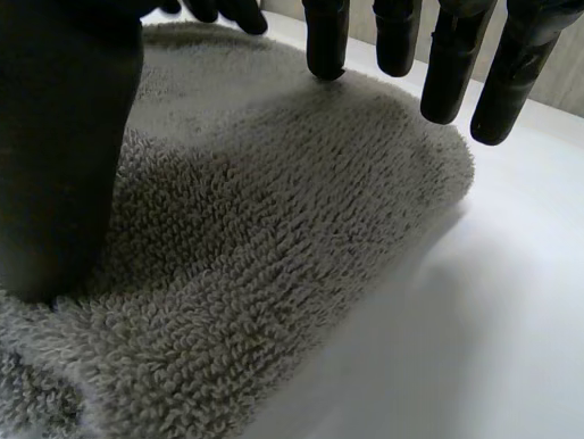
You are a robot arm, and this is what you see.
The distance from the camera to the spot at [576, 116] comes out to 54.4 cm.
The spot at [569, 205] appears at a camera distance of 31.7 cm.
The range from the camera to the spot at [573, 165] is 38.4 cm.
The camera sees the spot at [545, 125] at a depth of 47.7 cm.
The depth gap between the spot at [544, 140] and the farther spot at [290, 15] is 41.0 cm.
The estimated depth of the spot at [551, 206] from the camera is 31.3 cm.
